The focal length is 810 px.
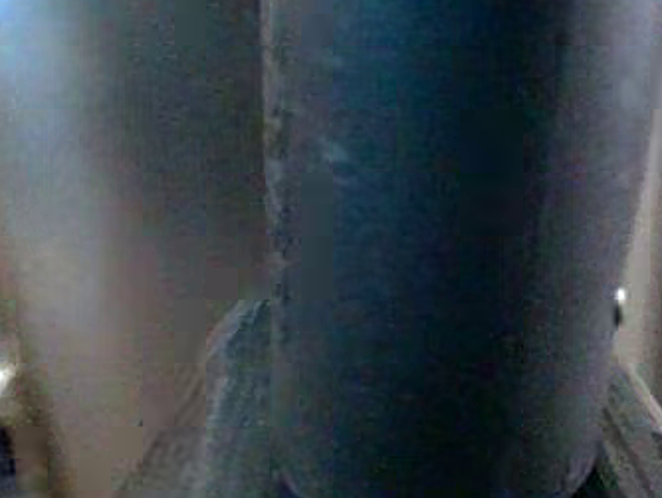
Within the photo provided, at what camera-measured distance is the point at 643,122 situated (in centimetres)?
5.4

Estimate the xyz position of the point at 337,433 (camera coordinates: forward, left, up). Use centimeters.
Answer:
(5.5, 0.0, -1.3)

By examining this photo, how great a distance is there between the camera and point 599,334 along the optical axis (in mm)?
56

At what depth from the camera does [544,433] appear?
0.182 feet

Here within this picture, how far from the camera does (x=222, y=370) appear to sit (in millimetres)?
70

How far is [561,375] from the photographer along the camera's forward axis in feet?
0.180

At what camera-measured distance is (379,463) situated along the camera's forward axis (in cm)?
5.5

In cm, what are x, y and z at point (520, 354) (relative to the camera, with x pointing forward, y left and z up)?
(5.3, -1.2, -0.7)

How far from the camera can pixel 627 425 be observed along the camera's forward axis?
67mm

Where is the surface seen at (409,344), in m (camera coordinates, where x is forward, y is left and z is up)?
(0.052, -0.005, -0.006)

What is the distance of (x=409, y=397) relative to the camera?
0.053 m

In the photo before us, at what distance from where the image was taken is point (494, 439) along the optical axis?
0.176 feet
